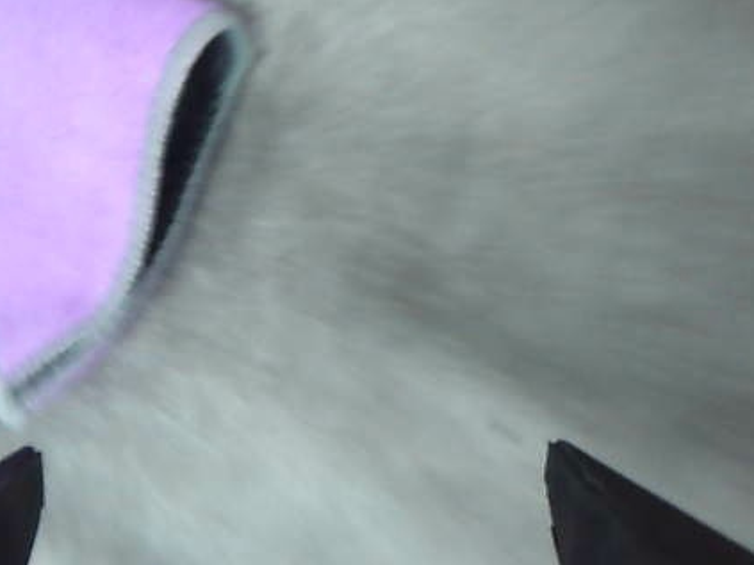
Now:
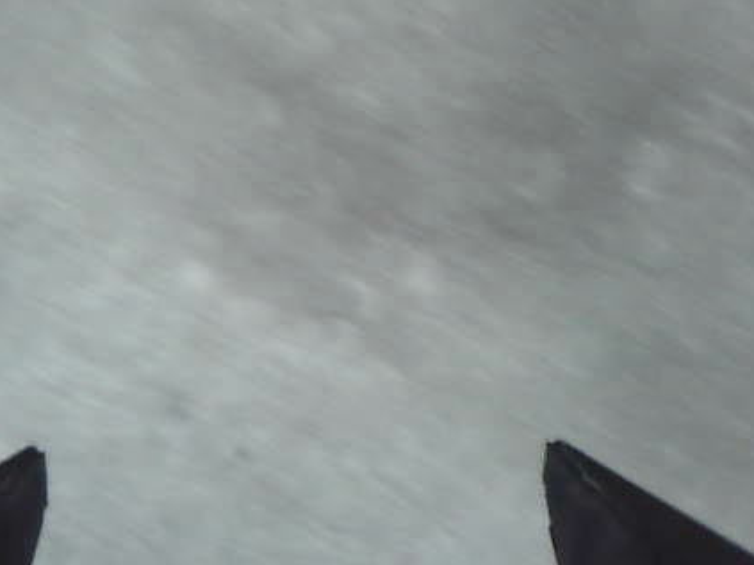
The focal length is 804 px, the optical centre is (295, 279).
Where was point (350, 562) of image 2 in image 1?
[394, 140]
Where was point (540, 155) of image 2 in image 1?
out of view
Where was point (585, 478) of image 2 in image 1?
on the gripper
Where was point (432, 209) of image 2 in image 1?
out of view
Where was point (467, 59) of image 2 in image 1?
out of view
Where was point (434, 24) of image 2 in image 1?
out of view
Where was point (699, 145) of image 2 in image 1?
out of view
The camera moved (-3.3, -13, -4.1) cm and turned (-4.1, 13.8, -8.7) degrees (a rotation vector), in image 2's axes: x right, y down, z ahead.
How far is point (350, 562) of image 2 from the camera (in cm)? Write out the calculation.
Same point in image 1: (394, 140)
Lens distortion: small
Corrected for the turn = (394, 140) rotated by (4.1, -13.8, 8.7) degrees = (225, 83)
Shift in y = 83 − 562 = -479 px
Pixels from centre = 83 − 279 = -196 px
Depth = (focal length × move down − pixels from centre × move ahead) ÷ shift = (804 × (-13) − (-196) × (-4.1)) ÷ (-479) = (-10452 − 803.6) ÷ (-479) = -11255.6 ÷ (-479) = 23.5 cm
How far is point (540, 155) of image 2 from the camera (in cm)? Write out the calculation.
Same point in image 1: out of view, so can't triangulate
Depth ≈ 23.3 cm
